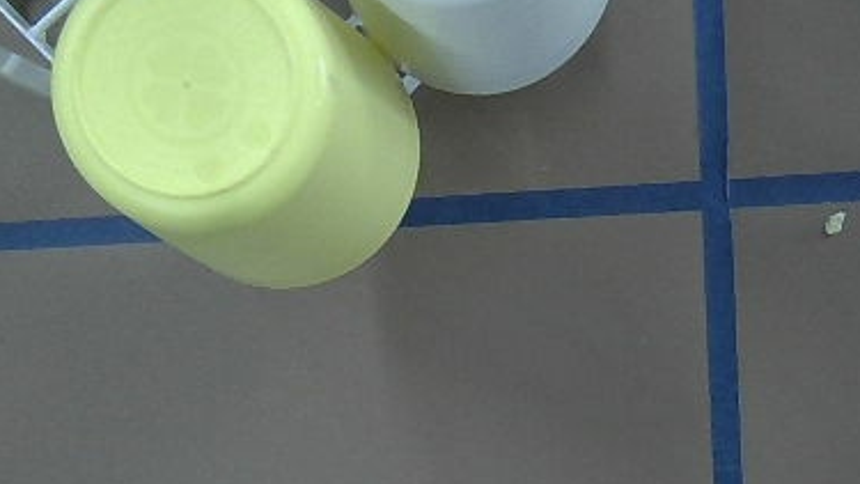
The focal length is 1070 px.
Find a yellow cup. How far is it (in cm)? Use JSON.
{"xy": [225, 111], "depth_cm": 21.1}
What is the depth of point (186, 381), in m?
0.37
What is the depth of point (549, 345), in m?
0.37
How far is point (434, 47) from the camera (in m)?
0.25
